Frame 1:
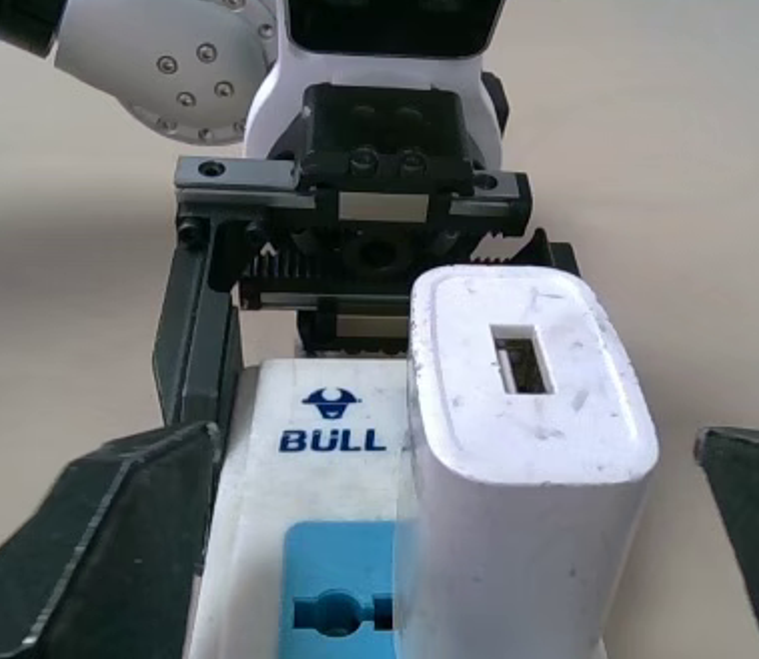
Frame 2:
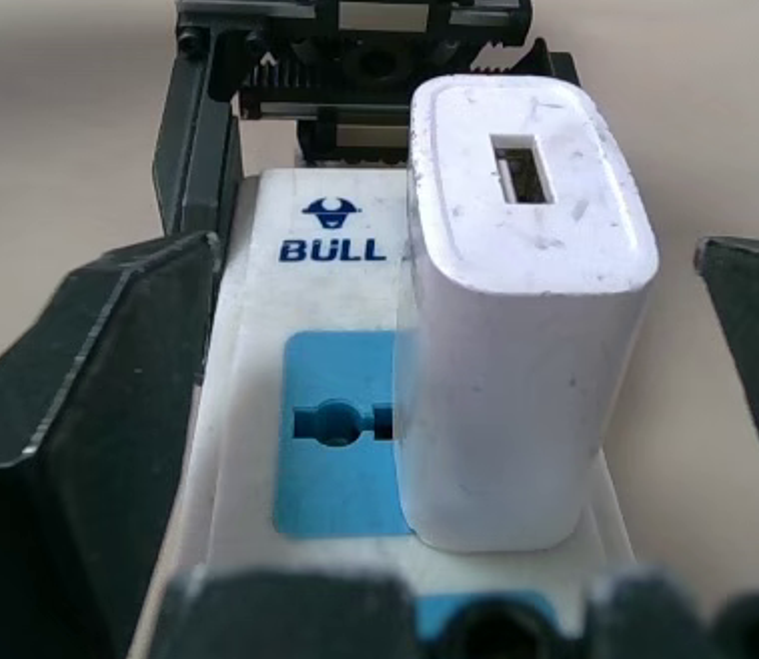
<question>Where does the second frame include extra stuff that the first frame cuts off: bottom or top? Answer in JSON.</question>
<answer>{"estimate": "bottom"}</answer>
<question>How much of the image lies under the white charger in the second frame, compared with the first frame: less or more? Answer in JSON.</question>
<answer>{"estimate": "more"}</answer>
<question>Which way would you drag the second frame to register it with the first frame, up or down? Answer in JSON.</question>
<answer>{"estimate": "down"}</answer>
